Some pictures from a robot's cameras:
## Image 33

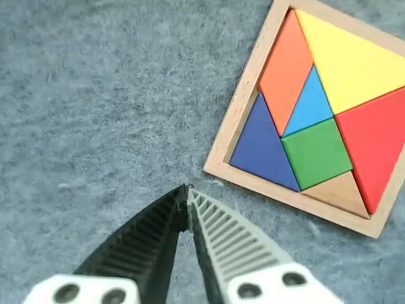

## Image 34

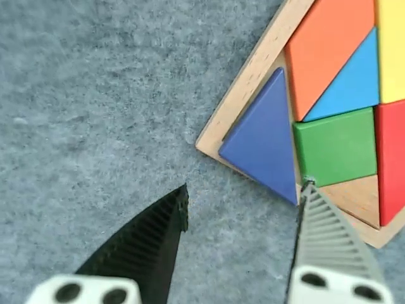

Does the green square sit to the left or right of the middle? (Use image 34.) Right
